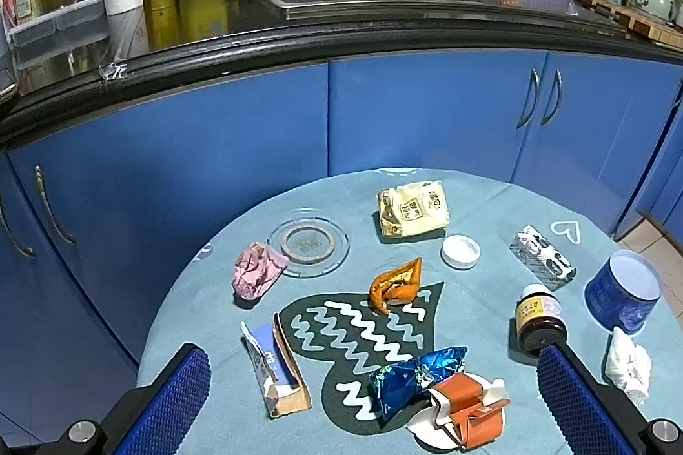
Operator: Putting the pink wrapper @ (256,269) and the orange peel in a lunchbox without changing their sideways order in the image, on which side does the pink wrapper @ (256,269) end up: right or left?
a) right
b) left
Robot: b)
Operator: If sunlight bounced off a mirror at the pink wrapper @ (256,269) and landed on the blue foil wrapper @ (416,381), which way in the frame would the reflected light travel, left or right?
a) right
b) left
Robot: a)
Operator: When the orange peel is spotted before the silver packet @ (543,257) during a straight side-to-side glance across the photo, toward which side, right or left, is the glance moving?
a) left
b) right
Robot: b)
Operator: Which of the image's two halves, left or right, should you print if you want the silver packet @ (543,257) out of the print?
a) right
b) left
Robot: b)
